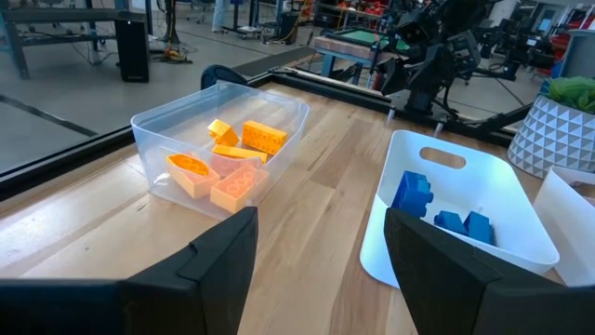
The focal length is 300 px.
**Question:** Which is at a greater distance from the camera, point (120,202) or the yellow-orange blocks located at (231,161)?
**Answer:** point (120,202)

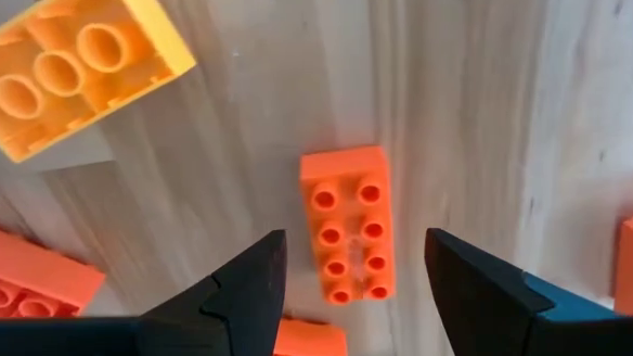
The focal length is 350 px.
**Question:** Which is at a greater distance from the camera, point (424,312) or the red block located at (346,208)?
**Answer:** point (424,312)

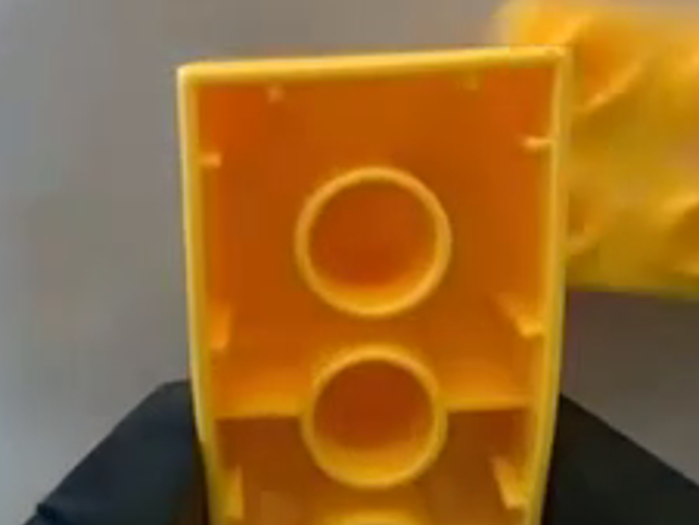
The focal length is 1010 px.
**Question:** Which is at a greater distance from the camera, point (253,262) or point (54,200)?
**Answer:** point (54,200)

